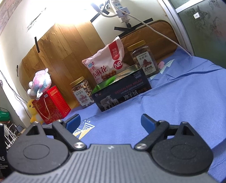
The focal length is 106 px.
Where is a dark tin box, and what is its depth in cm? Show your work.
Position in the image: (123, 94)
Edges: (93, 100), (145, 75)
Span in pixels = sqrt((145 - 93)^2 + (100 - 75)^2) = 58 px
Physical span: about 20.1 cm
Depth = focal length * physical span / span in pixels = 106 * 20.1 / 58 = 36.7 cm
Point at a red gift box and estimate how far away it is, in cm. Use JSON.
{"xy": [52, 104], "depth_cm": 55.3}
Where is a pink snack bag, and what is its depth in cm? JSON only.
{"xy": [106, 66], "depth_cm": 49.5}
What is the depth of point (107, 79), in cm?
47.4
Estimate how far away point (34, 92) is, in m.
0.522
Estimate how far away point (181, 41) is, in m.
0.449
